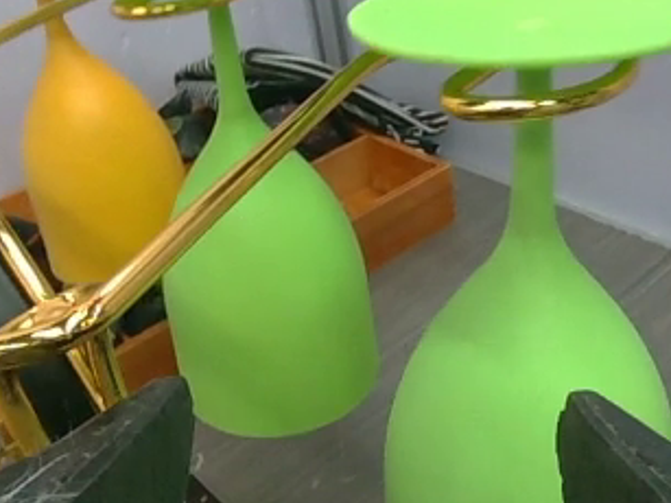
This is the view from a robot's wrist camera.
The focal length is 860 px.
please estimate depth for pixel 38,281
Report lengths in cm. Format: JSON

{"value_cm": 16.5}

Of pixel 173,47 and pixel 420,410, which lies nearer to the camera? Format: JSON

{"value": "pixel 420,410"}

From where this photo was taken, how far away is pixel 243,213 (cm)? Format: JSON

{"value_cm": 29.9}

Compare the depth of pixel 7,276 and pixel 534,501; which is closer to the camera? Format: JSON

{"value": "pixel 7,276"}

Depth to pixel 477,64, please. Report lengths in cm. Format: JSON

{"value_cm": 14.8}

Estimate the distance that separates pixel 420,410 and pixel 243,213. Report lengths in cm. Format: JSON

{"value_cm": 11.0}

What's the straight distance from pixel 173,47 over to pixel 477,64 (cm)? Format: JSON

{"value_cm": 65.2}

